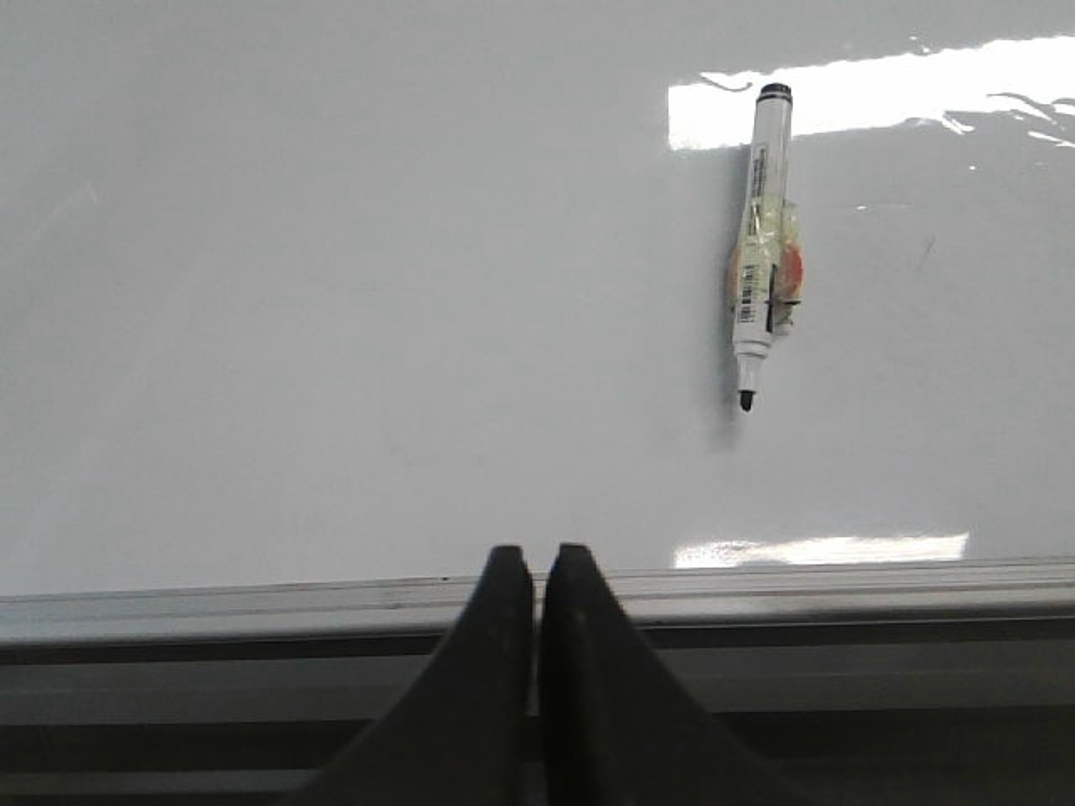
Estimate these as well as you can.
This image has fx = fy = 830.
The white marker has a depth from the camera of 0.334 m.
